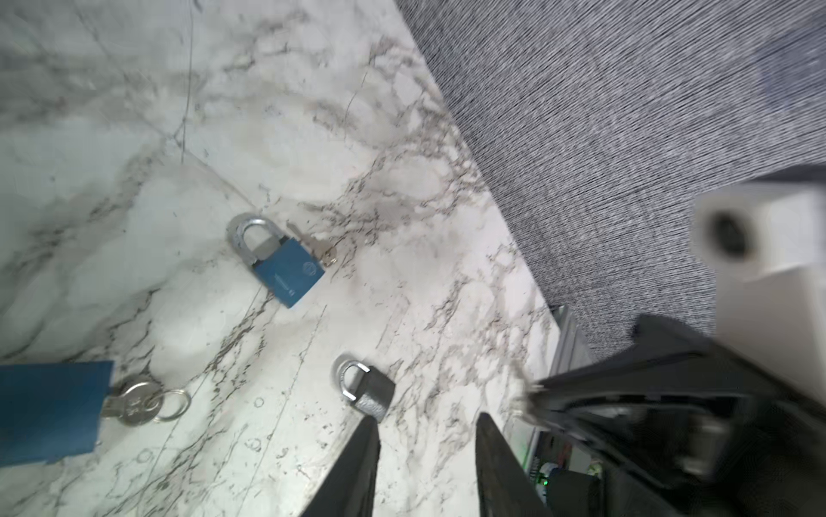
**Question:** Please estimate the real-world length of the black padlock at (371, 399), taking its longest visible dimension.
a) 10 inches
b) 3 inches
c) 2 inches
d) 6 inches
**Answer:** c

**Question:** From the camera, how far is the marble?
a) 8 inches
b) 4 inches
**Answer:** a

**Question:** Along the viewing direction, how far away is the black padlock at (371, 399)?
a) 14 inches
b) 9 inches
**Answer:** b

**Question:** What is the depth value of the blue padlock at (288, 272)?
a) 12 inches
b) 18 inches
c) 8 inches
d) 28 inches
**Answer:** c

